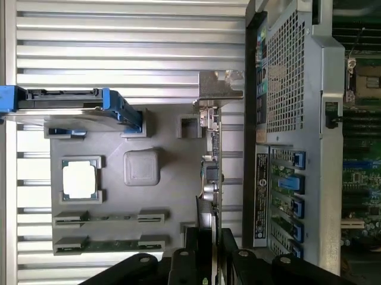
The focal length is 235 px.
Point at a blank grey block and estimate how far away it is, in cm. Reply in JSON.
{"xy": [142, 167], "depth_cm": 19.2}
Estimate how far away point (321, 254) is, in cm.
17.1
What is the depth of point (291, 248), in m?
0.211
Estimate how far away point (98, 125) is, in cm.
25.8
